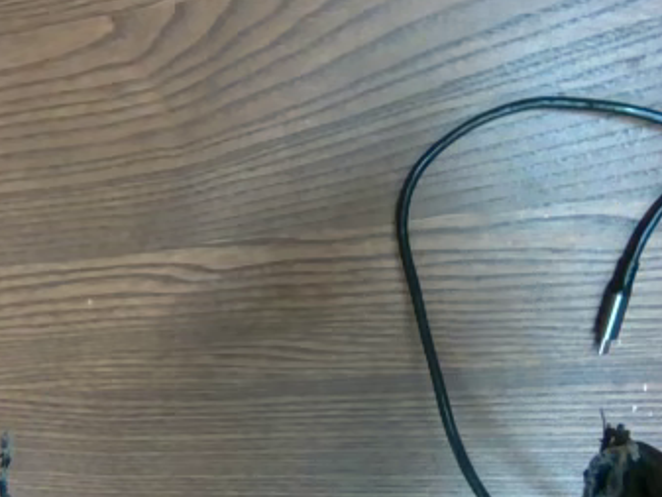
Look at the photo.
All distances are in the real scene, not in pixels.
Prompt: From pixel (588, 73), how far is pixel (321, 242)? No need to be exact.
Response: About 141 millimetres

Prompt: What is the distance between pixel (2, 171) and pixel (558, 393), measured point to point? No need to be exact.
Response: About 304 millimetres

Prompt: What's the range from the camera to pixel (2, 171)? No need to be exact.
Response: About 337 millimetres

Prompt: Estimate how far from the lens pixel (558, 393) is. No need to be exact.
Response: About 297 millimetres

